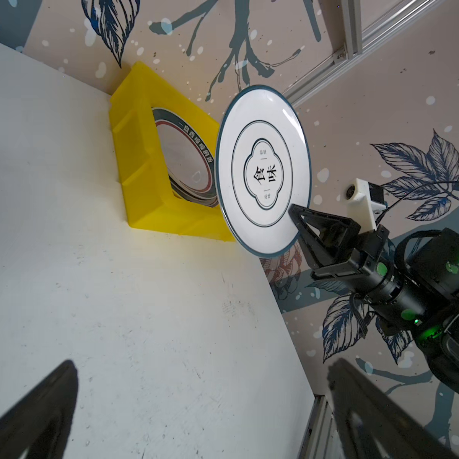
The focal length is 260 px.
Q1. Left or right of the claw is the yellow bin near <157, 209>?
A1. For the yellow bin near <157, 209>, it's left.

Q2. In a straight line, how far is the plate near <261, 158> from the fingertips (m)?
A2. Around 0.252 m, I'd say.

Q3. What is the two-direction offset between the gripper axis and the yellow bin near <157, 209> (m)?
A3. It's 0.057 m left and 0.052 m down.

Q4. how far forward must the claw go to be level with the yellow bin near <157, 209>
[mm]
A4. Still 259 mm.

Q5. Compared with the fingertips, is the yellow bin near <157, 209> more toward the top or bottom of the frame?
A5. The yellow bin near <157, 209> is closer to the top edge than the fingertips.

